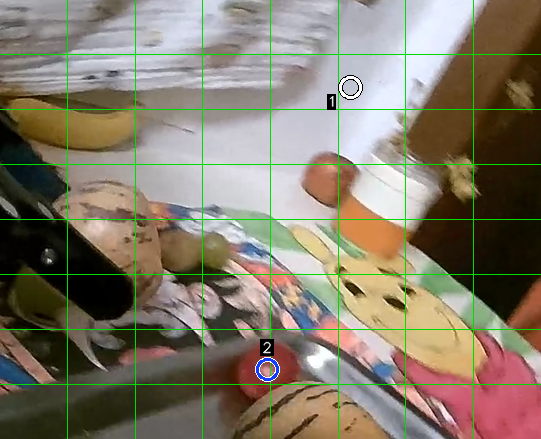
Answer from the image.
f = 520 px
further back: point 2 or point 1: Point 1
